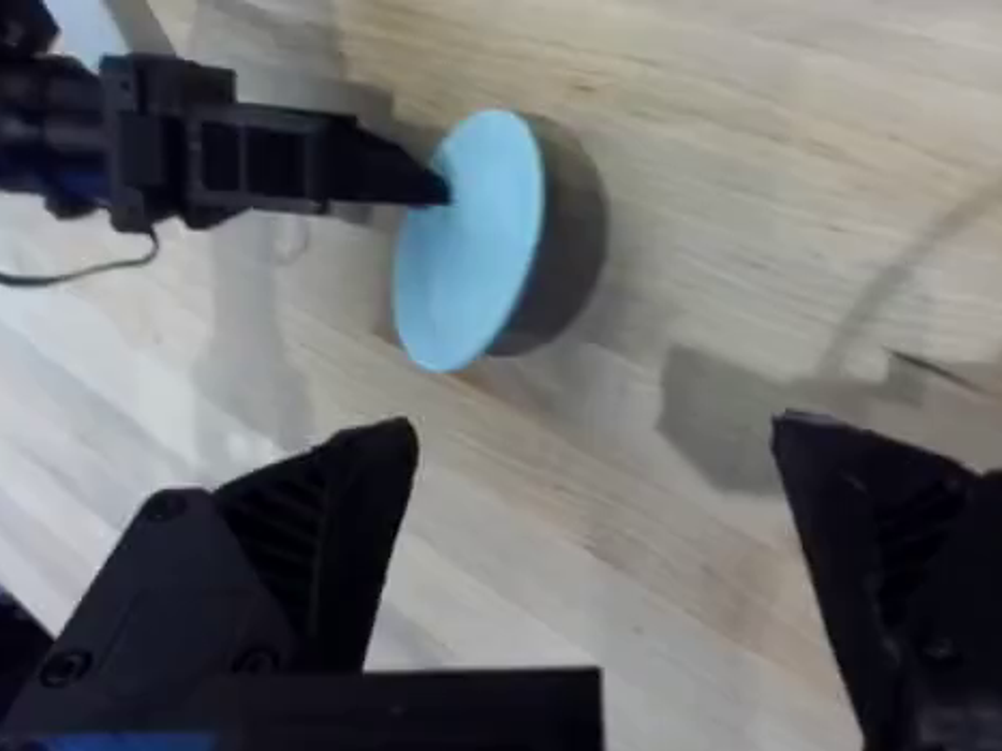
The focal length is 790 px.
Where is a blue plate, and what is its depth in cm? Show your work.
Location: (466, 239)
Edge pixels: (427, 367), (511, 115)
Size in pixels = sqrt((511 - 427)**2 + (367 - 115)**2) = 266 px
Physical size ~ 11.3 cm
Distance from the camera = focal length * physical size / size in pixels = 790 * 11.3 / 266 = 33.6 cm
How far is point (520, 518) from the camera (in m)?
0.375
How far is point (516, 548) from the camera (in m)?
0.379
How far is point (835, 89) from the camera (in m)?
0.281
